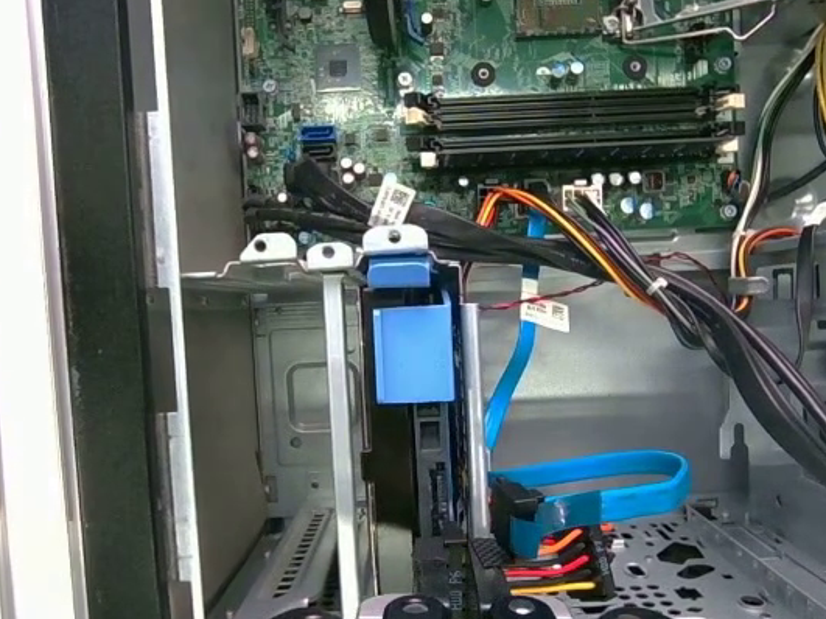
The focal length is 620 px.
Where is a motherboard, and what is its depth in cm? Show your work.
Location: (461, 72)
Endpoints: (240, 89), (735, 89)
Apparent size = 735 - 240 = 495 px
Actual size ~ 24.0 cm
Depth = focal length * actual size / apparent size = 620 * 24.0 / 495 = 30.1 cm
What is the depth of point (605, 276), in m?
0.26
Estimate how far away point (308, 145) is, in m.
0.30
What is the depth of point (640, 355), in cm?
32.7
